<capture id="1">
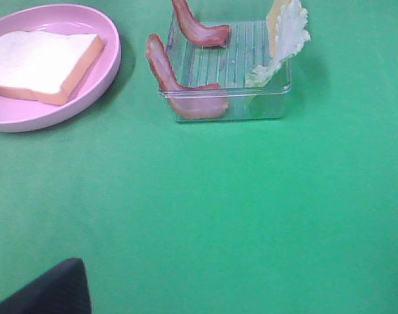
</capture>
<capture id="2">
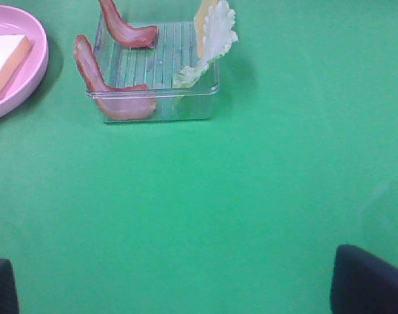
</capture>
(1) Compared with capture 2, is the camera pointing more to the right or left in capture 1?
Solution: left
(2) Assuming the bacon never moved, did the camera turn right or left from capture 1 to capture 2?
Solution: right
